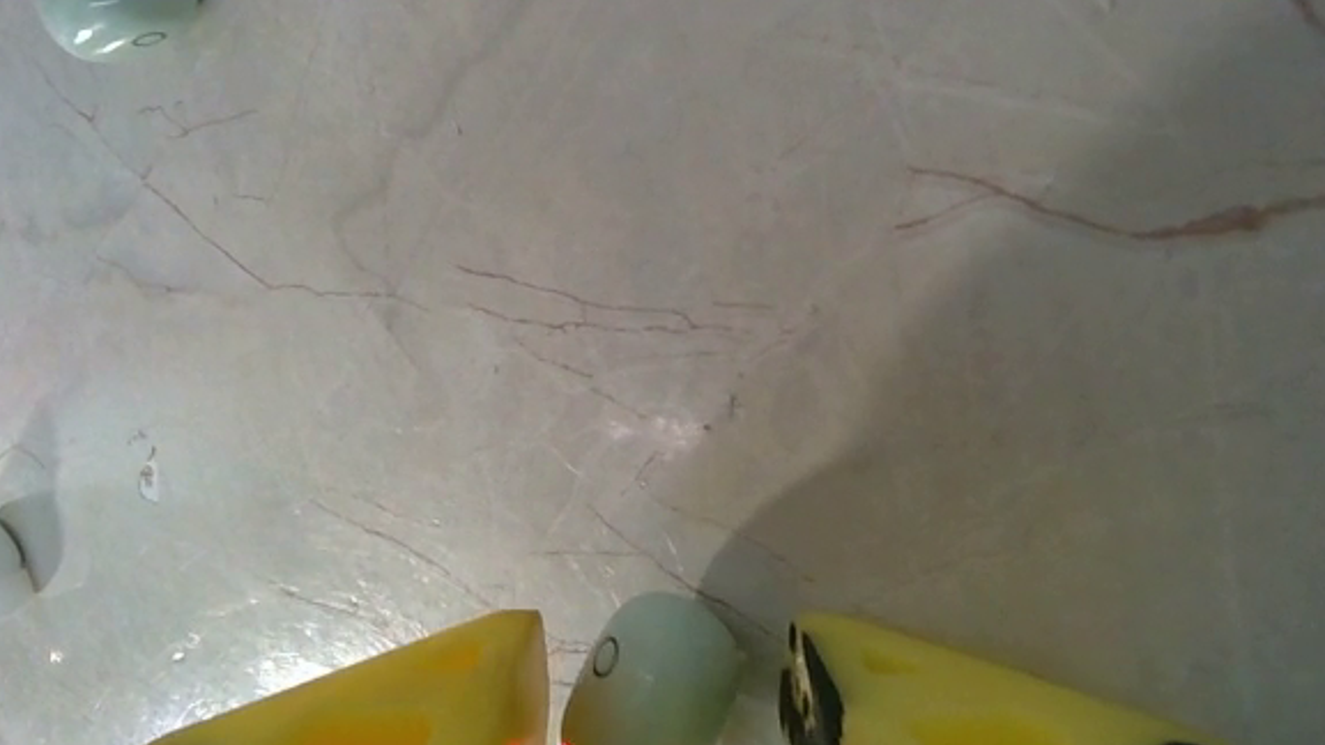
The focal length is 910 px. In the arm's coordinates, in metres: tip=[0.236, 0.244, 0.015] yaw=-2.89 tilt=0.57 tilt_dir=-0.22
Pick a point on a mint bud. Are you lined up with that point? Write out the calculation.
Mint bud: pixel (649, 707)
Going straight down, the gripper lands at: (670, 658)
Gap right in the image ≈ 0.001 m
Gap up in the image ≈ -0.001 m
Image right, in the arm's axes = (cos(yaw), sin(yaw)) = (cos(-2.89), sin(-2.89)) = (-0.969, -0.249)
Image up, in the arm's axes = (-sin(yaw), cos(yaw)) = (0.249, -0.969)
Move = gap right * image right + gap up * image up = 0.001 * (-0.969, -0.249) + (-0.001) * (0.249, -0.969) = (-0.001, 0.001) m
New position = tip + move = (0.236, 0.244) + (-0.001, 0.001) = (0.235, 0.245) m
Distance to move = sqrt((-0.001)^2 + 0.001^2) = 0.001 m
Lined up (within 0.02 m)? 0.001 < 0.02, so yes
